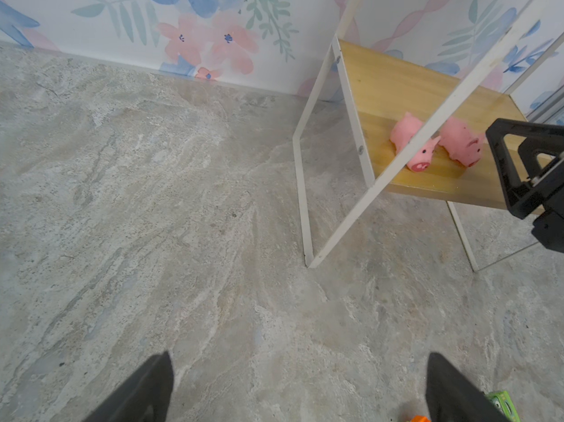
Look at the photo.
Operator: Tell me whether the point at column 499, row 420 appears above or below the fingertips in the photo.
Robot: Below.
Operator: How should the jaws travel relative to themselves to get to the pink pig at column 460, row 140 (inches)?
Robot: 6.4 inches to the right / 0.1 inches up / 8.7 inches forward.
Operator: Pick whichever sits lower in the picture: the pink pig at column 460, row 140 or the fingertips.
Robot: The fingertips.
